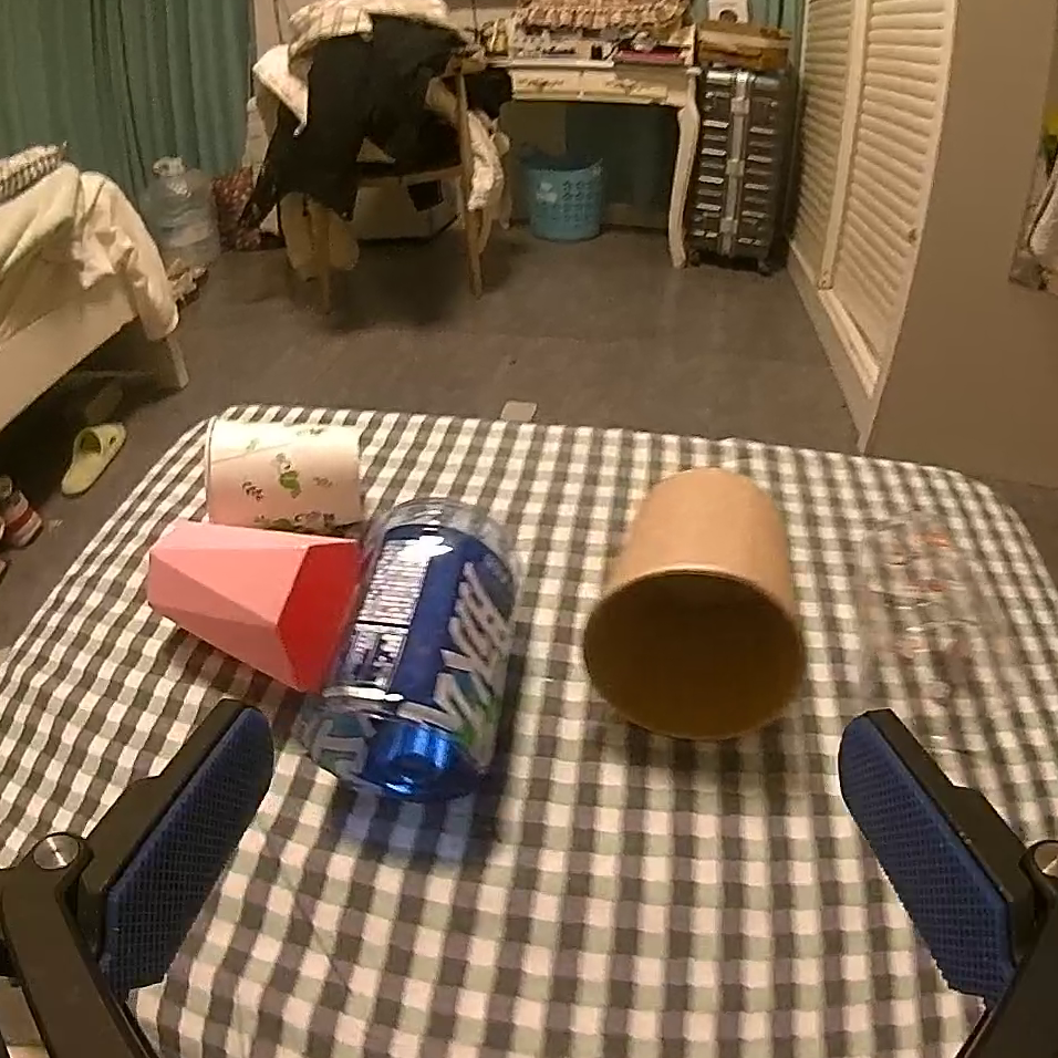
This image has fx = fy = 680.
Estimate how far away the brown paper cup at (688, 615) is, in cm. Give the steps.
Actual size ≈ 11.7 cm
Opposite edges: (666, 475), (708, 740)
Size in the image = √((708 - 666)² + (740 - 475)²) = 268 px
Distance = focal length · actual size / size in the image = 680 · 11.7 / 268 = 29.7 cm
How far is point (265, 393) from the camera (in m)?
1.54
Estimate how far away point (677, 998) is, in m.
0.18
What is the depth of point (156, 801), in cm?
7.3
